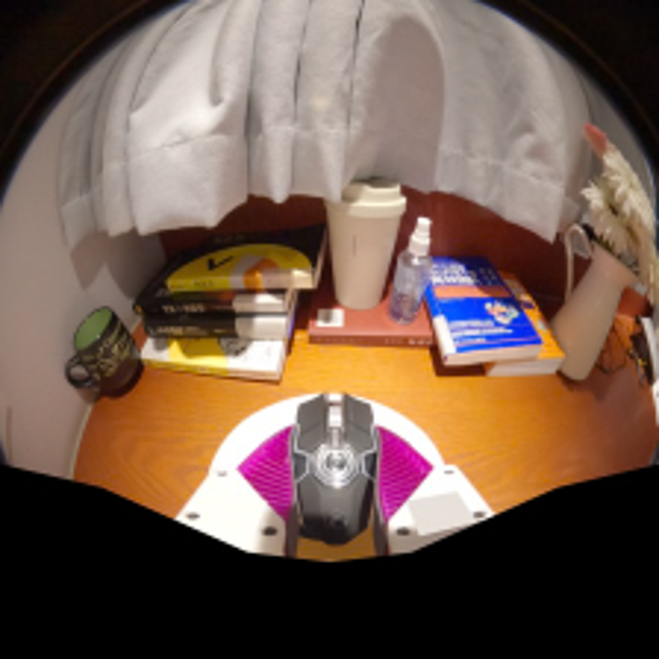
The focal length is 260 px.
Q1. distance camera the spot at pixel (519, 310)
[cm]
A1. The camera is 29.2 centimeters from the spot at pixel (519, 310).

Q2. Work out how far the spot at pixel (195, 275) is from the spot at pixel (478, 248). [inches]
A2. Roughly 17.8 inches in a straight line.

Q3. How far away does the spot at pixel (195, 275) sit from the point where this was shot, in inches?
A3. Estimated at 11.8 inches.

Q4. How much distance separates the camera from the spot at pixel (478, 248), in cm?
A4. Approximately 38.7 centimeters.

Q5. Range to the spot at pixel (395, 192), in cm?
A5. Depth: 24.2 centimeters.

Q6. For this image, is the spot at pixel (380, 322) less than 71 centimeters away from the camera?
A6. yes

